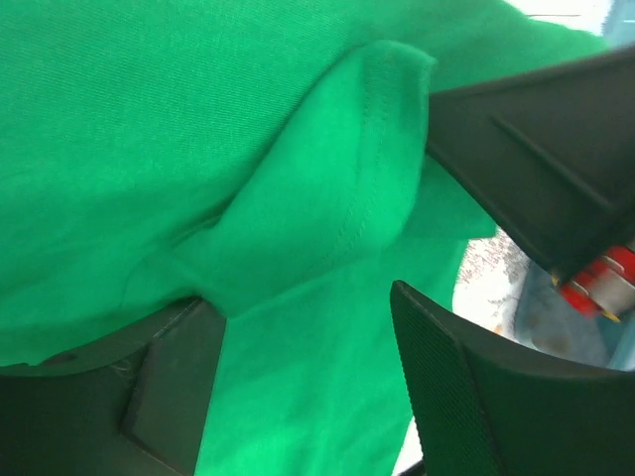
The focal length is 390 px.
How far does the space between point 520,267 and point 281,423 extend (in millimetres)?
209

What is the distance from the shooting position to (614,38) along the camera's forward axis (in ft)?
0.785

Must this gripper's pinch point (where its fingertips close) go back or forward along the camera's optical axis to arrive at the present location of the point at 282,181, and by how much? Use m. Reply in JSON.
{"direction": "back", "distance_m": 0.024}

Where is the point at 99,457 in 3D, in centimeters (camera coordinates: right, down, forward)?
(-3.6, 3.7, 6.6)

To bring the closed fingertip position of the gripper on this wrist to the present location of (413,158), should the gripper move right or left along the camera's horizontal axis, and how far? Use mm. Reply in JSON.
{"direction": "right", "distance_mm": 38}

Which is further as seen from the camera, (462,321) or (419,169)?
(419,169)

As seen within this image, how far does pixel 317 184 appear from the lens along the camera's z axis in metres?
0.126

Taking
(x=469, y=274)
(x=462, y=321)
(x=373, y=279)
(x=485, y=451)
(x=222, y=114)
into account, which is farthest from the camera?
(x=469, y=274)

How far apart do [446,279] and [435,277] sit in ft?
0.042

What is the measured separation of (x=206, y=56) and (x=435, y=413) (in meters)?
0.116

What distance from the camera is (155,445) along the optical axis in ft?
0.274

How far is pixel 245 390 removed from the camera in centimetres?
17.7

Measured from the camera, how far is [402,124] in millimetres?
137

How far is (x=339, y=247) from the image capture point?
0.432ft

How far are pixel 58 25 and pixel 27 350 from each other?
0.092 metres

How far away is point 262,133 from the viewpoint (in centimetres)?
13.2

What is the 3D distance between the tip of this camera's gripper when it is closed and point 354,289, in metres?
0.047

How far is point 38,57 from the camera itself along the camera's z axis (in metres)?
0.093

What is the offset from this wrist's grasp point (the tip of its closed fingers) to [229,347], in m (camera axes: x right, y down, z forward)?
(-0.032, 0.026, 0.012)

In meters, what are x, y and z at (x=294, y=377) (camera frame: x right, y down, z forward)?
(-0.008, 0.067, 0.191)

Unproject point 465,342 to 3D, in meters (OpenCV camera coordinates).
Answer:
(0.034, 0.022, 0.085)

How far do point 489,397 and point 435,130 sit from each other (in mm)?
104

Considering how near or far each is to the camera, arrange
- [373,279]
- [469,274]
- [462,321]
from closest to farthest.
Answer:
1. [462,321]
2. [373,279]
3. [469,274]

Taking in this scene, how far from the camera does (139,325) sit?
0.317 feet

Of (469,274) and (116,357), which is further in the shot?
(469,274)

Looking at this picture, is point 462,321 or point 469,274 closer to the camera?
point 462,321

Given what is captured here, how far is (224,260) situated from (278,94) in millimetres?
58
